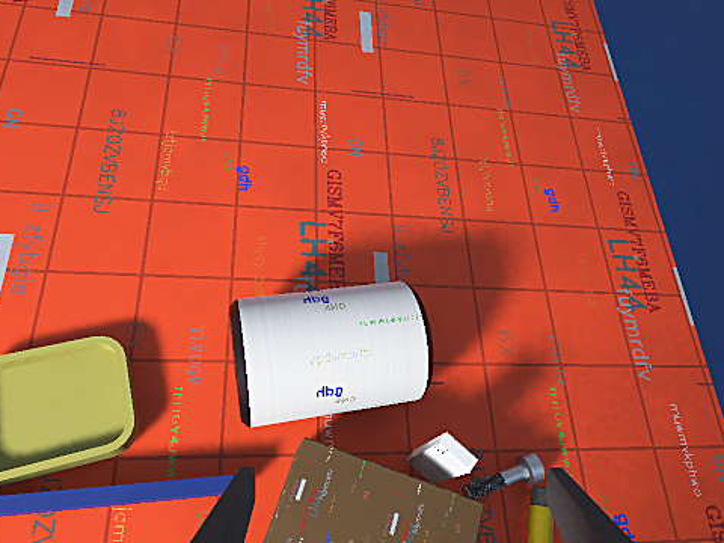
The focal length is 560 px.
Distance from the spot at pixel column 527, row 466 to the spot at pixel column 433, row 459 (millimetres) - 74 mm
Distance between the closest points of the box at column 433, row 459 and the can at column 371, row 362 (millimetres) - 25 mm
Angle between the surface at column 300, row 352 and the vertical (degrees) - 76 degrees
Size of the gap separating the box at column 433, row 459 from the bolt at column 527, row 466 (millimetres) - 14 mm
